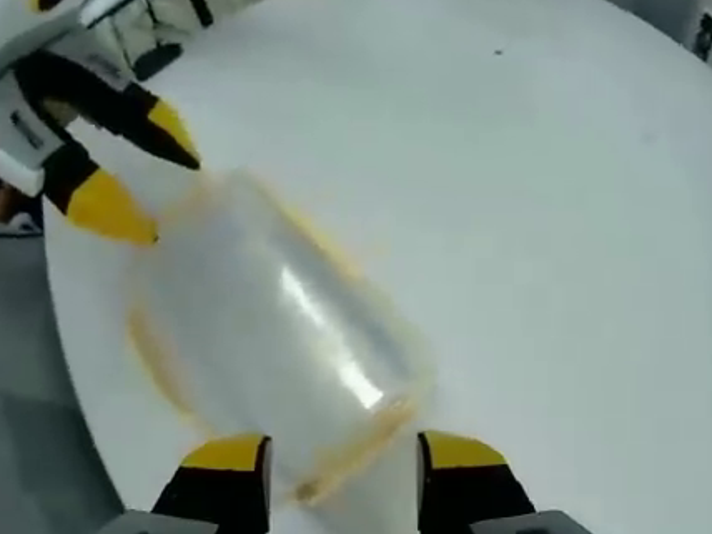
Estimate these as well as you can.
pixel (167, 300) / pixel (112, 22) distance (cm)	97
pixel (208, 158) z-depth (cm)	32
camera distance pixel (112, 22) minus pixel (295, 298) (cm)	39
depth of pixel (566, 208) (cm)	25
